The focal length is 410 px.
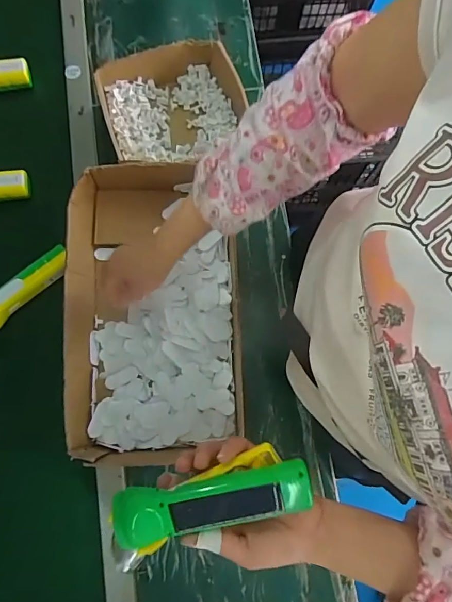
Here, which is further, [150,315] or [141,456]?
[150,315]

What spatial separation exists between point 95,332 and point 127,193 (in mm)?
228

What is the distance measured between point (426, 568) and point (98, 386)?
442 mm

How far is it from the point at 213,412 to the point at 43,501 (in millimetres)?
359

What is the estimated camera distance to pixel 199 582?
53.7 centimetres

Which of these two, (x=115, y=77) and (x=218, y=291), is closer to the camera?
(x=218, y=291)

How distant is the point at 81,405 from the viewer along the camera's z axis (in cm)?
54.8

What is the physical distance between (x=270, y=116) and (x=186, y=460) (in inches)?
12.88

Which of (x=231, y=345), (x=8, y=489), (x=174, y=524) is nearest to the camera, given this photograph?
(x=174, y=524)

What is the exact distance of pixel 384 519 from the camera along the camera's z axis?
0.358 metres

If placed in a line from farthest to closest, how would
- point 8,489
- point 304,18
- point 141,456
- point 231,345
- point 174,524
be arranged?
1. point 304,18
2. point 8,489
3. point 231,345
4. point 141,456
5. point 174,524

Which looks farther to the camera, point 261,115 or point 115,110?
point 115,110

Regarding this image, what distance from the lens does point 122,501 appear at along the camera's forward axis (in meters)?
0.327

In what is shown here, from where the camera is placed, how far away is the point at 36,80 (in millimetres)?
781

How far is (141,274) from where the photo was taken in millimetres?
502

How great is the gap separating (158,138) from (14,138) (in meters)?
0.316

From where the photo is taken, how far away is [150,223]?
64.4 cm

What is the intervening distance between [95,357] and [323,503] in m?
0.378

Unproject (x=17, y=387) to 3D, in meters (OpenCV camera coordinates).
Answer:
(-0.416, 0.173, 0.795)

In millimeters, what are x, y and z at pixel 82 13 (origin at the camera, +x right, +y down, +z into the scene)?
(-261, -520, 746)

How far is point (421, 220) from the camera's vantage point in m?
0.209

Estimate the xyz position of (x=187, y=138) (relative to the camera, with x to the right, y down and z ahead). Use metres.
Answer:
(-0.066, -0.276, 0.699)

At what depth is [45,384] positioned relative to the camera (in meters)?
0.820
